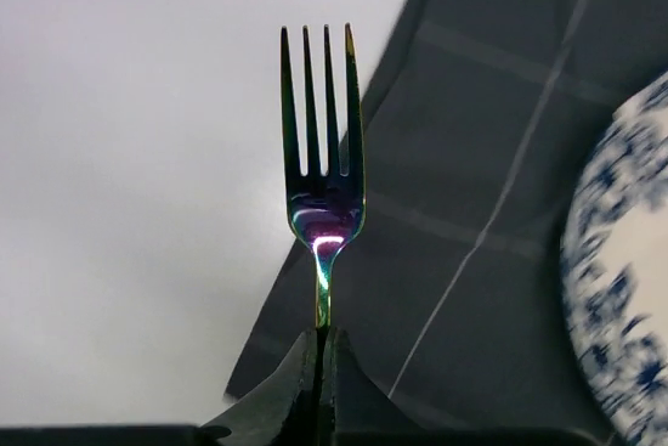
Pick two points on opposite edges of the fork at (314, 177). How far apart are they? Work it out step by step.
Actual size ≈ 2.3 cm
Endpoints: (285, 179), (363, 175)
Apparent size = √((363 − 285)² + (179 − 175)²) = 78 px
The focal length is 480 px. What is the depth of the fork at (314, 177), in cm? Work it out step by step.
Depth = focal length × actual size ÷ apparent size = 480 × 2.3 ÷ 78 = 14.2 cm
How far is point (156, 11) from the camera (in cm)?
26.2
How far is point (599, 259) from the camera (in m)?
0.21
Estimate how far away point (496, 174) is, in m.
0.23
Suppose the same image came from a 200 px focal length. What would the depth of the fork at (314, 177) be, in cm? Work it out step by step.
Depth = focal length × actual size ÷ apparent size = 200 × 2.3 ÷ 78 = 5.9 cm
